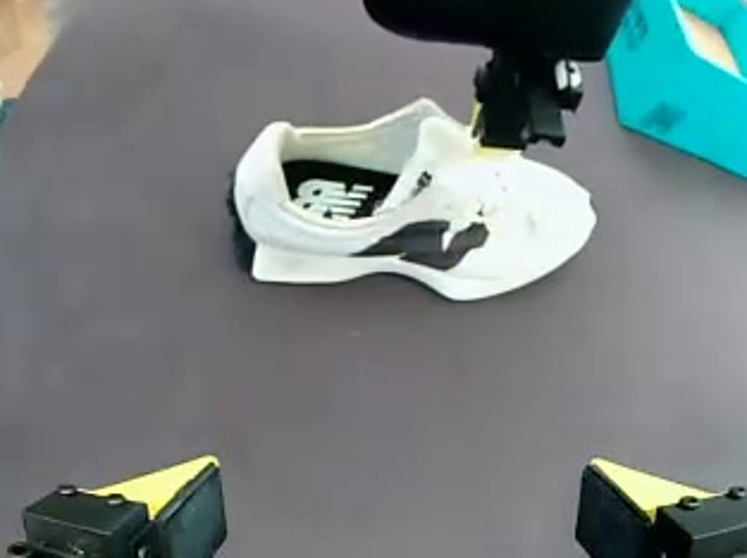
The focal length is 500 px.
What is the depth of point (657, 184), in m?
0.507
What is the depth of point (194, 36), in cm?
43.6
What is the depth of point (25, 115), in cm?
36.6
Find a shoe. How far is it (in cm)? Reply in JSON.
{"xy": [418, 213], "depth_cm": 31.9}
